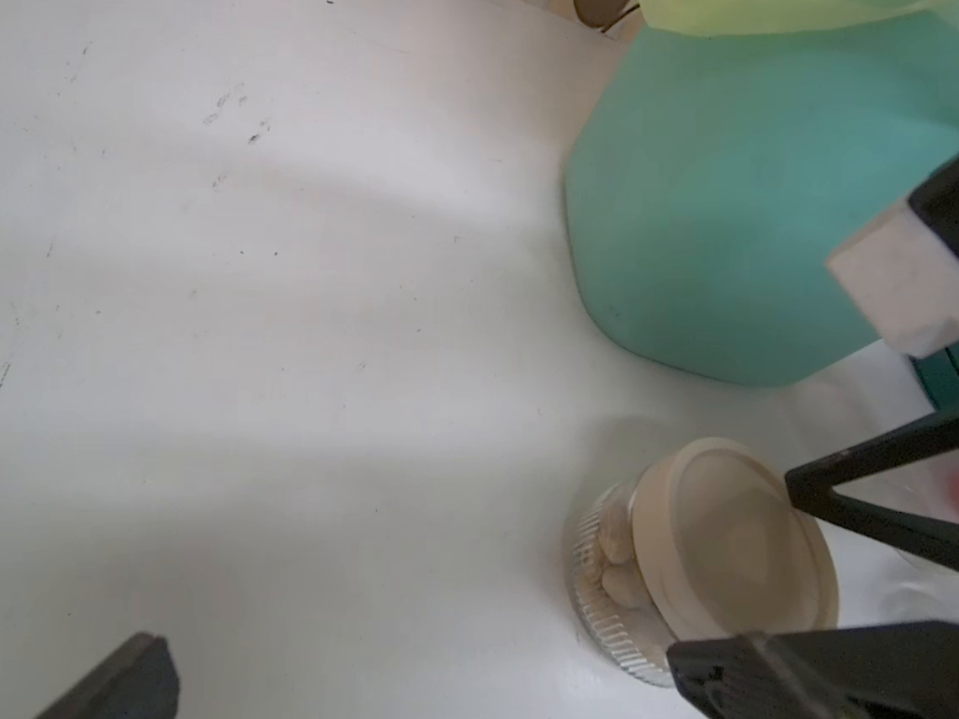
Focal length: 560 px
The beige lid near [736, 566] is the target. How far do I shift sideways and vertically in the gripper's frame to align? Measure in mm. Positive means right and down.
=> [108, 79]
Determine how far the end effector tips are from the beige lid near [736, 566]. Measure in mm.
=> 162
